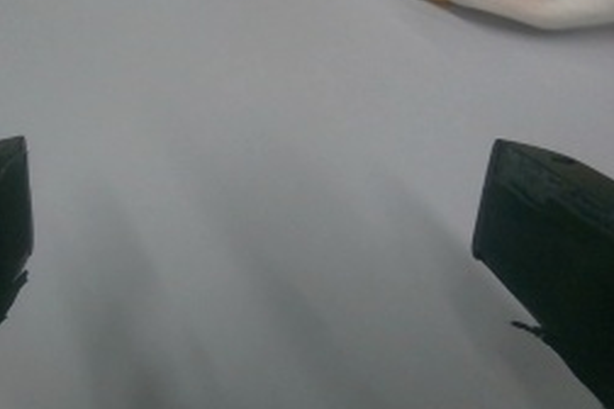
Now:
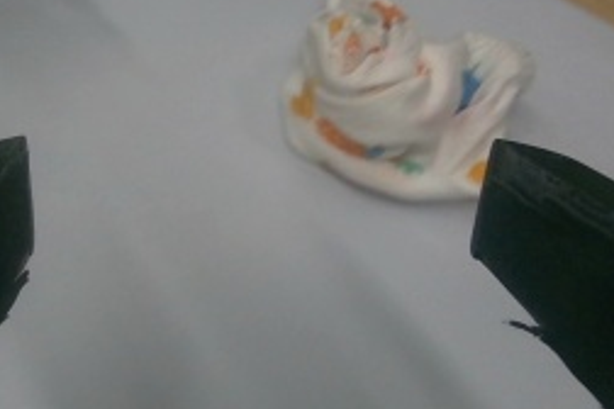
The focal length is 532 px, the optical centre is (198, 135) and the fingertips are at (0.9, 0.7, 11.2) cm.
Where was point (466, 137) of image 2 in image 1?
out of view
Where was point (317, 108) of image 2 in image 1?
out of view
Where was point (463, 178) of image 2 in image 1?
out of view
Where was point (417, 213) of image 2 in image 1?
[561, 43]
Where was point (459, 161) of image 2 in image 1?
out of view
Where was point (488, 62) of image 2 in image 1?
out of view
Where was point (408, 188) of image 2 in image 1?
[548, 12]
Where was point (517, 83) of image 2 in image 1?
out of view
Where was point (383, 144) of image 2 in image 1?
out of view
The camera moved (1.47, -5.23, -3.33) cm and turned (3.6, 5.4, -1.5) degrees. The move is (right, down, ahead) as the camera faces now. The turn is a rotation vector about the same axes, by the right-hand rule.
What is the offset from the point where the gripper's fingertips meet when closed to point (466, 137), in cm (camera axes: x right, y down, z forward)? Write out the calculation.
Same point in image 1: out of view, so can't triangulate
Estimated depth ≈ 25.1 cm
Right of the camera = (x − centre x) × depth / focal length = (466 − 198) × 25.1 / 532 = 12.6 cm
Down from the camera = (y − centre y) × depth / focal length = (137 − 135) × 25.1 / 532 = 0.1 cm
Offset = (right, down, depth) − fingertips = (12.6, 0.1, 25.1) − (0.9, 0.7, 11.2) = (11.7, -0.6, 13.9) cm
Between the fingers? no
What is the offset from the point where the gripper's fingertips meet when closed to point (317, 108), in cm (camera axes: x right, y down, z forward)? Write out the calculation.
Same point in image 1: out of view, so can't triangulate
Estimated depth ≈ 24.5 cm
Right of the camera = (x − centre x) × depth / focal length = (317 − 198) × 24.5 / 532 = 5.5 cm
Down from the camera = (y − centre y) × depth / focal length = (108 − 135) × 24.5 / 532 = -1.2 cm
Offset = (right, down, depth) − fingertips = (5.5, -1.2, 24.5) − (0.9, 0.7, 11.2) = (4.6, -1.9, 13.3) cm
Between the fingers? no
